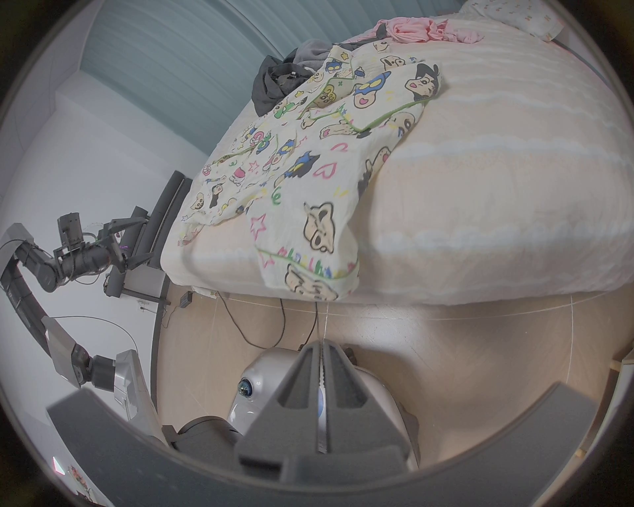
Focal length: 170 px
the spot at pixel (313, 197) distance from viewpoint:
133 mm
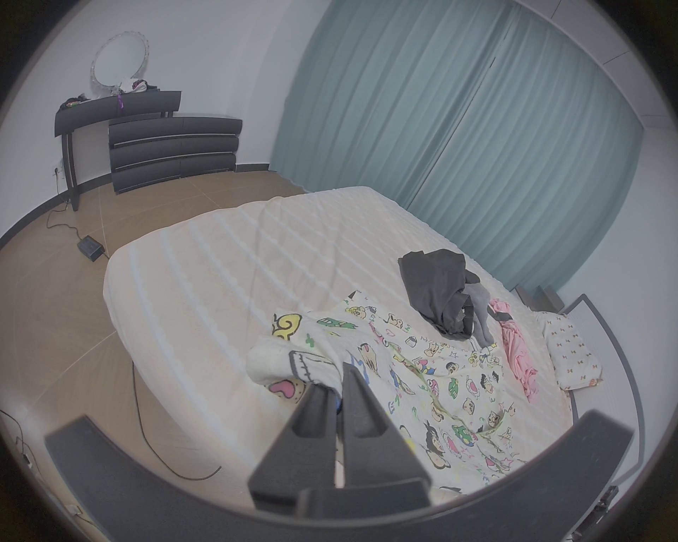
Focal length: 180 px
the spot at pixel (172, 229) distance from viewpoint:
338 mm
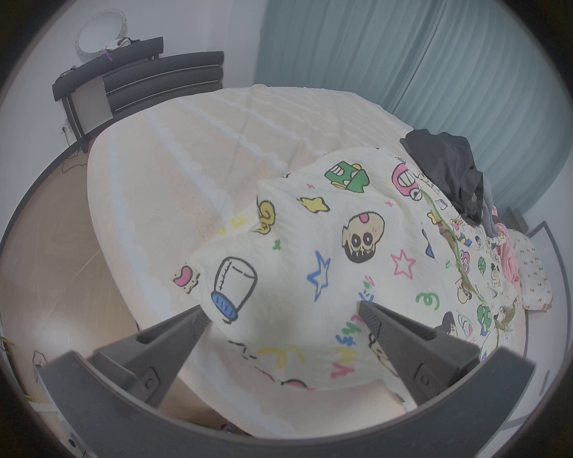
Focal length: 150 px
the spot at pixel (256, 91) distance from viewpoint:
346 mm
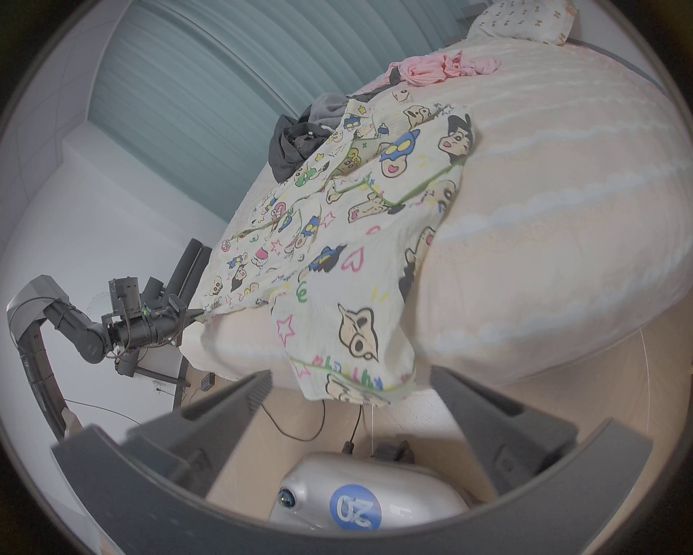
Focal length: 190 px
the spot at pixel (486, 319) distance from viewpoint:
100 mm
